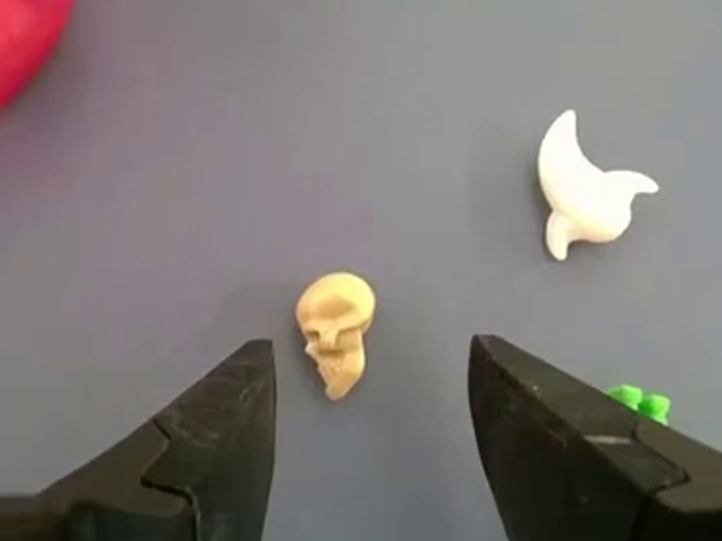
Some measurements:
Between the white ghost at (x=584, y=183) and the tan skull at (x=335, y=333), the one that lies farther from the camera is the white ghost.
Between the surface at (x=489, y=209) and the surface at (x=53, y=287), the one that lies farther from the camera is the surface at (x=489, y=209).
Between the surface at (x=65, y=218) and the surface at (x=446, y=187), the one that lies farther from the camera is the surface at (x=446, y=187).
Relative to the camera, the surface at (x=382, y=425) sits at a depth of 5 in.
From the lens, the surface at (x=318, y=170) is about 6 in away.
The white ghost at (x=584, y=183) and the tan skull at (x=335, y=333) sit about 3 in from each other.
